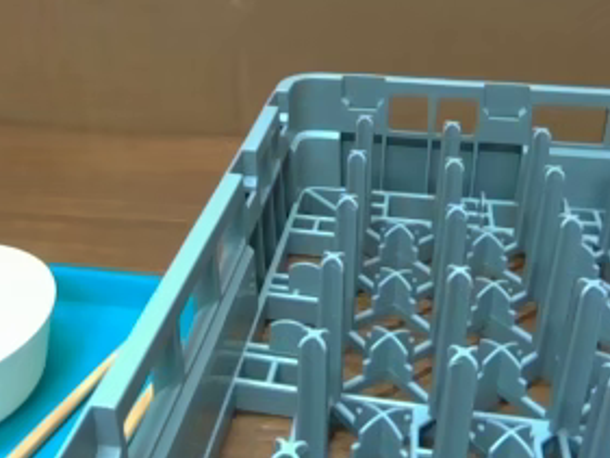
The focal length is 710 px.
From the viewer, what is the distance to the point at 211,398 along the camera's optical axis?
12.14 inches

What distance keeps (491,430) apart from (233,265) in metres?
0.140

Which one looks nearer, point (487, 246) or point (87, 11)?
point (487, 246)

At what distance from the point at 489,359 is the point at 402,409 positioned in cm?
5.2

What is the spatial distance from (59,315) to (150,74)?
29.2 centimetres

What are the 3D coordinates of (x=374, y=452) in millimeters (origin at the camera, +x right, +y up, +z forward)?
(29, -95, 313)

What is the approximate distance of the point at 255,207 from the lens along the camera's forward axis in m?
0.387

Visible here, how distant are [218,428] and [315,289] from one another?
0.111 meters

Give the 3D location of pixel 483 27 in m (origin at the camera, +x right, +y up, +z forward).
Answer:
(0.145, 0.165, 0.567)

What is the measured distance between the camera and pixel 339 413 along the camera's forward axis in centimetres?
33.7

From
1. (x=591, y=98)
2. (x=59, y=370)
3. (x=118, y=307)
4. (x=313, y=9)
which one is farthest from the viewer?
(x=313, y=9)

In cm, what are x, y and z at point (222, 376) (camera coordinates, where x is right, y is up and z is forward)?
(-3.8, -6.7, 32.8)

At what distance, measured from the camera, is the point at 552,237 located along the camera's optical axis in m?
0.388

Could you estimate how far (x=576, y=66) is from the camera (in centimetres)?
57.3

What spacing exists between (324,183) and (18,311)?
0.236 meters

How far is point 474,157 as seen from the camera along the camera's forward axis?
494 mm

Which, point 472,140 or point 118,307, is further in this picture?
point 472,140

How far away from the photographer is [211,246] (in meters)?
0.306

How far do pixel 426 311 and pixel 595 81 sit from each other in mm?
285

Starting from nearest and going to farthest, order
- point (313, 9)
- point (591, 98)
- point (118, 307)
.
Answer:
point (118, 307) < point (591, 98) < point (313, 9)

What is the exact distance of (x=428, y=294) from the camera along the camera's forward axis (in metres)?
0.419

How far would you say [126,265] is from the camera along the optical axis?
459mm
